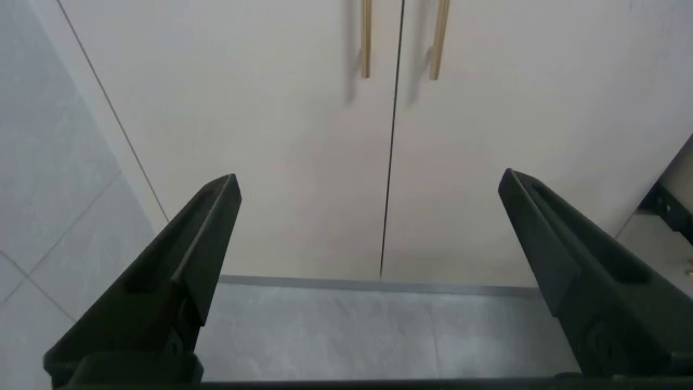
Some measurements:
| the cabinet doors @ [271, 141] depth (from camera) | 527 millimetres |
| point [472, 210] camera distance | 619 millimetres |
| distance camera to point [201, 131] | 516 millimetres |
